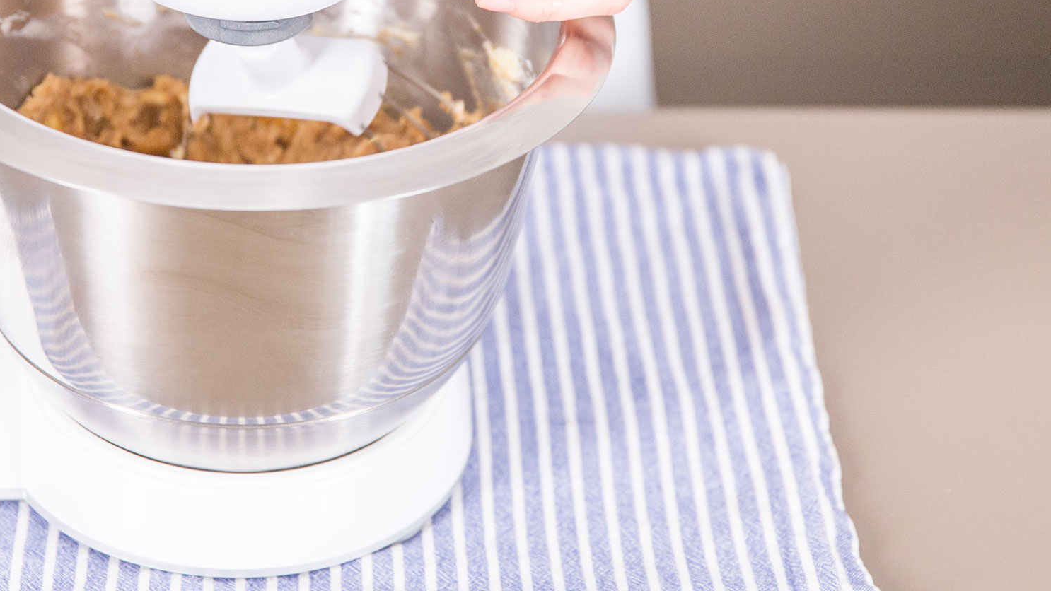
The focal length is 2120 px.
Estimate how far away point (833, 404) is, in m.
0.899
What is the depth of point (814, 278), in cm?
97.0
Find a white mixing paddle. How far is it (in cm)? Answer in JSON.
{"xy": [292, 80], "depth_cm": 77.0}
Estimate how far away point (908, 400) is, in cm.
89.8
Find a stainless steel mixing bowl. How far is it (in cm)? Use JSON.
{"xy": [225, 242], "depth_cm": 69.6}
